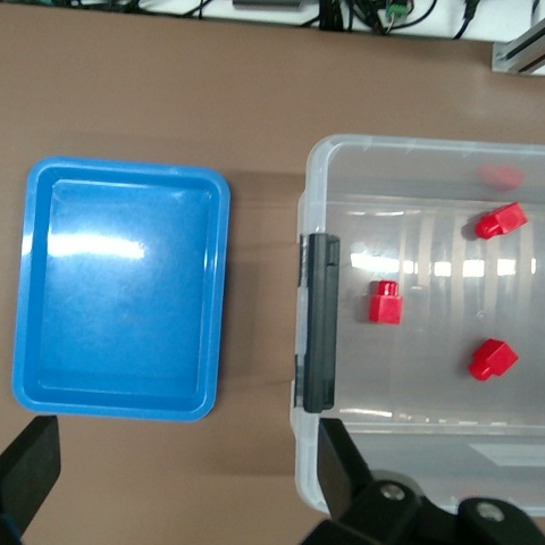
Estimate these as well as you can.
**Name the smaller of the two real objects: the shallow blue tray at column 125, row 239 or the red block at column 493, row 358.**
The red block

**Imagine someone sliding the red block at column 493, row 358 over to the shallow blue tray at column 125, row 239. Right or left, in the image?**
Left

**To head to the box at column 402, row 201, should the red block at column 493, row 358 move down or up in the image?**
Up

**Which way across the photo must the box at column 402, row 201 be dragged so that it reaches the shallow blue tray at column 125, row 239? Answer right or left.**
Left

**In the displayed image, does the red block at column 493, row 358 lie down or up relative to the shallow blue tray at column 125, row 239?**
Down

